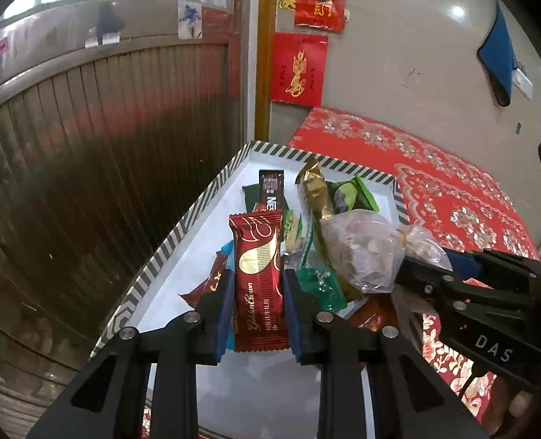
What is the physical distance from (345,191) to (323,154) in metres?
0.159

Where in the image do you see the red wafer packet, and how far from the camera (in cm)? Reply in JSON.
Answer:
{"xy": [258, 281], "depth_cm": 11.7}

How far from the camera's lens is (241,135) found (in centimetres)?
70.8

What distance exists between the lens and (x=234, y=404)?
11.1 cm

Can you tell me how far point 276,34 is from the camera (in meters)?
0.533

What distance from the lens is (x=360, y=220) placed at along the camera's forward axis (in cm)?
12.3

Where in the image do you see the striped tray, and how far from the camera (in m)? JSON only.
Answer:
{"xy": [183, 231], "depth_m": 0.190}

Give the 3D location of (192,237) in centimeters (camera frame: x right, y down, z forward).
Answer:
(-7.9, 1.8, 21.0)

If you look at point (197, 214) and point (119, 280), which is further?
point (119, 280)

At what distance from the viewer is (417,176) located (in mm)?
377

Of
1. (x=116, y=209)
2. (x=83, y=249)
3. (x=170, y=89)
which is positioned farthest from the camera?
(x=170, y=89)

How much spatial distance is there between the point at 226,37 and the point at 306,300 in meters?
0.588

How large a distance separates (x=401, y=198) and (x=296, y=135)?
0.269 metres

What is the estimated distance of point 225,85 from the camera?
0.494m

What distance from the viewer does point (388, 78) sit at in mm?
525

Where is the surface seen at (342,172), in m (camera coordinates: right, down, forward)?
(0.103, -0.066, 0.297)

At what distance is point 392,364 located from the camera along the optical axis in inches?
1.96

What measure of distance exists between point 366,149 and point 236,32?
0.459 metres
